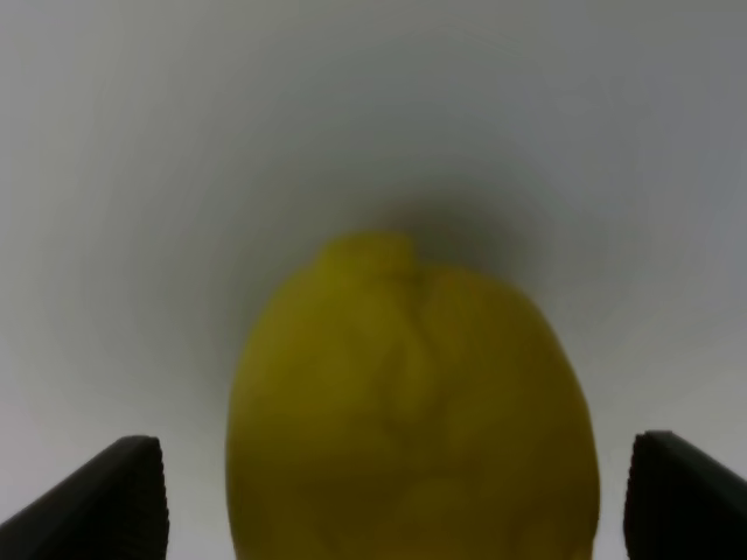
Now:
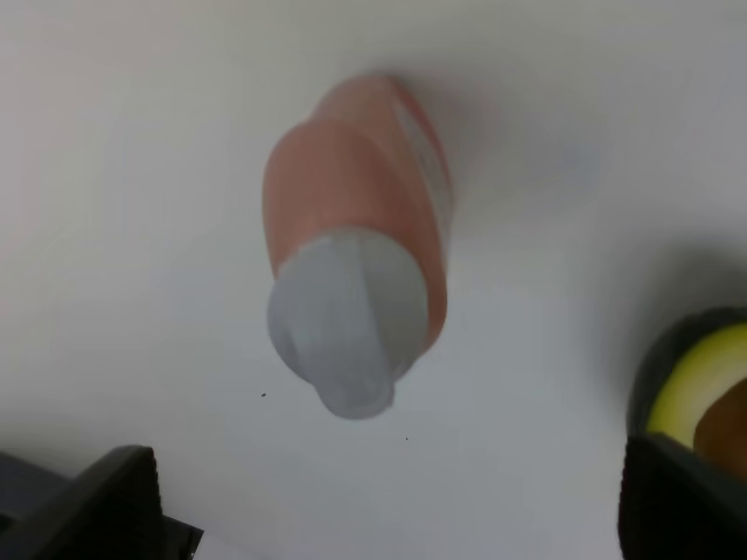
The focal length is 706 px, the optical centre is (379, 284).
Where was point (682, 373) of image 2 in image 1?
out of view
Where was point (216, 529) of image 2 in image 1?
out of view
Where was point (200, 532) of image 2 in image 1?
out of view
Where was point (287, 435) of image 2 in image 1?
out of view
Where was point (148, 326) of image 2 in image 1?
out of view
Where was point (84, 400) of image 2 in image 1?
out of view
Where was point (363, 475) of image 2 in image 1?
out of view
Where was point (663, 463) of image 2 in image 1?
on the gripper
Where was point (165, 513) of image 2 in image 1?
on the gripper
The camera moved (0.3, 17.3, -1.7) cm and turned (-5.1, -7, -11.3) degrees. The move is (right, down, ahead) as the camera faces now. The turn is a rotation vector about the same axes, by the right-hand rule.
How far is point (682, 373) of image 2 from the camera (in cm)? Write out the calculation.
Same point in image 1: out of view, so can't triangulate
Depth by eye ≈ 21.3 cm
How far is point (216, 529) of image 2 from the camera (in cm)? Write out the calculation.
Same point in image 1: out of view, so can't triangulate
Depth by eye ≈ 28.1 cm
